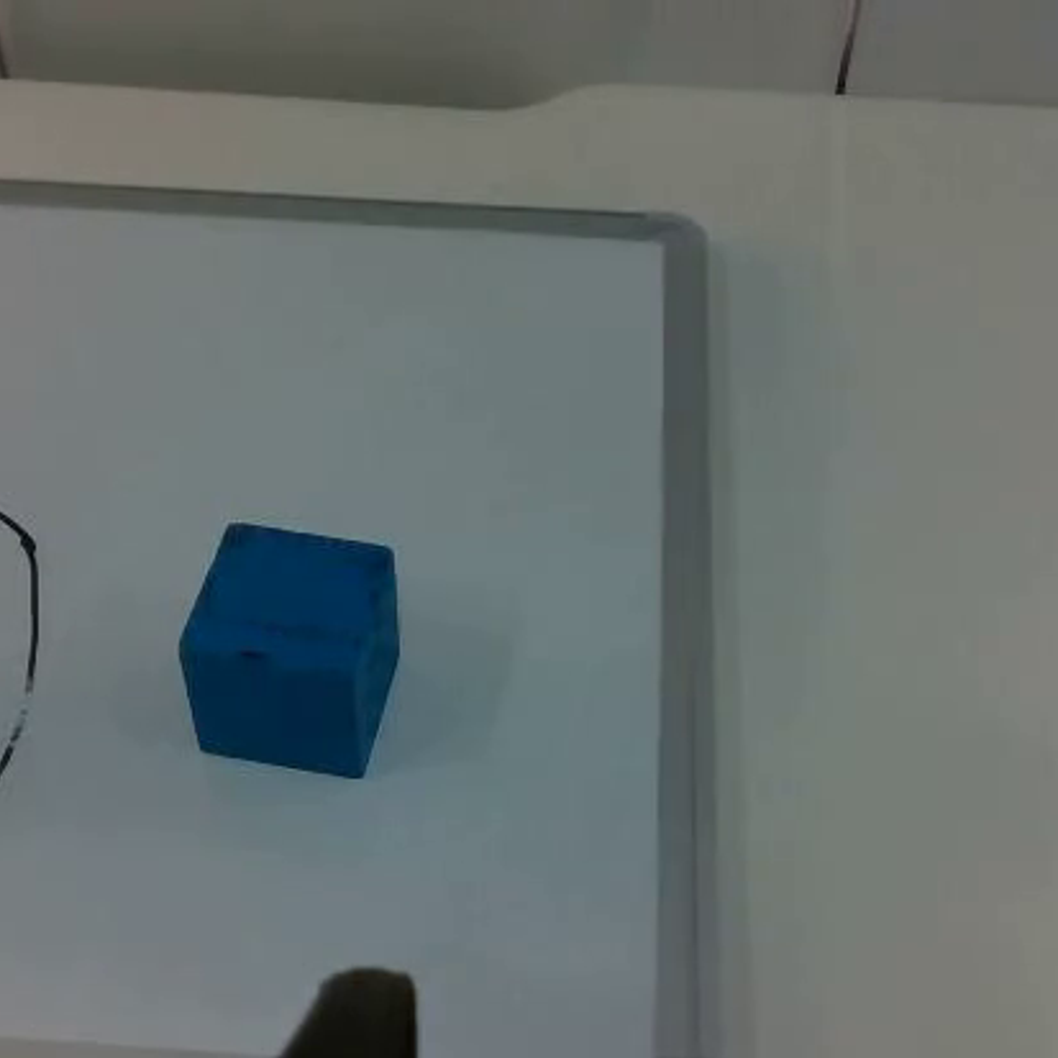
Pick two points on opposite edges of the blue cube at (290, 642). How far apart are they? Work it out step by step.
Physical size ≈ 7.0 cm
Opposite edges: (269, 765), (310, 533)
Size in pixels = √((310 − 269)² + (765 − 533)²) = 236 px
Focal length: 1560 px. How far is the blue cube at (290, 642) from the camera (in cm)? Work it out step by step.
Distance = focal length × physical size ÷ size in pixels = 1560 × 7.0 ÷ 236 = 46.3 cm
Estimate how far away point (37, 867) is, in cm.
44.2
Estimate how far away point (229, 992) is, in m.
0.417
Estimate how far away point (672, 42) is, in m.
0.712
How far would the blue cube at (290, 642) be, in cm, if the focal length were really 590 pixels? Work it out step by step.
Distance = focal length × physical size ÷ size in pixels = 590 × 7.0 ÷ 236 = 17.5 cm
